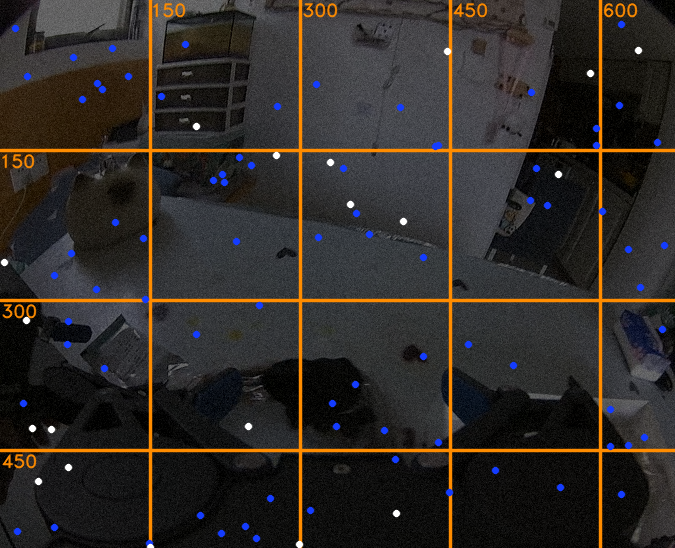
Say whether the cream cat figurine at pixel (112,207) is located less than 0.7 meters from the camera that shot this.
yes
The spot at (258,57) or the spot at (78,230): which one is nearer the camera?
spot at (78,230)
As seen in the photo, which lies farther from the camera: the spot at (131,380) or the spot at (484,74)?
spot at (484,74)
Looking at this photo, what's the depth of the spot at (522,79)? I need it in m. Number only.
0.842
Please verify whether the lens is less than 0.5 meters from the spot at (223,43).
no
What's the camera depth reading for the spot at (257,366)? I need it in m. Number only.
0.280
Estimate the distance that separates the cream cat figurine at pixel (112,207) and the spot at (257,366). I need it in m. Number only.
0.338
